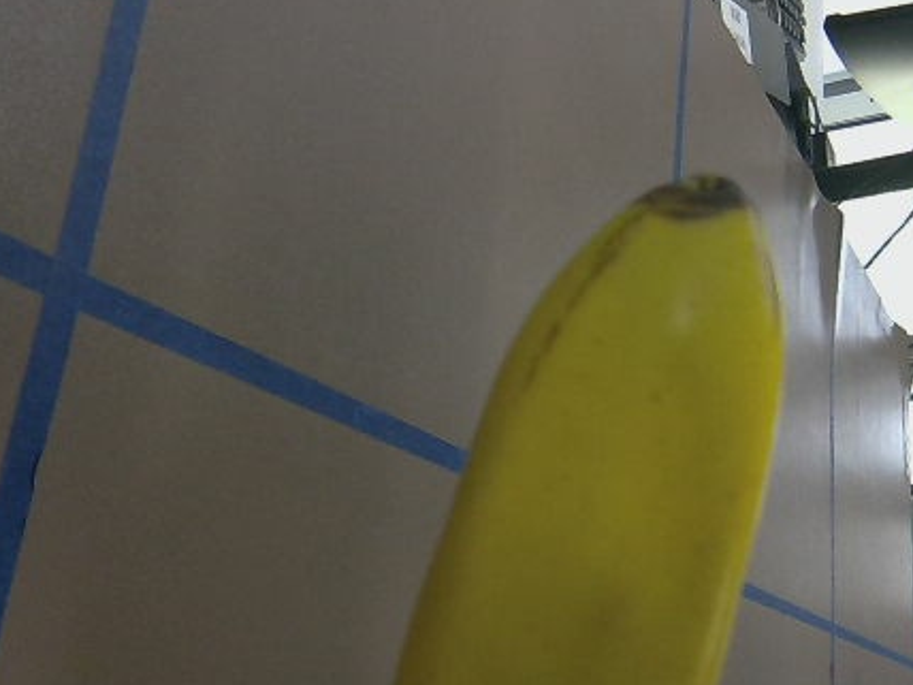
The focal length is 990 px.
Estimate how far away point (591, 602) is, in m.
0.111
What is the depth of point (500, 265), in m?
0.430
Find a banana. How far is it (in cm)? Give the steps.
Pixel: (574, 615)
Endpoints: (458, 497), (745, 569)
Apparent span = sqrt((745 - 458)^2 + (569 - 497)^2) = 296 px
Physical span: about 3.6 cm
Distance from the camera = focal length * physical span / apparent span = 990 * 3.6 / 296 = 12.0 cm
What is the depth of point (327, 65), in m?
0.341
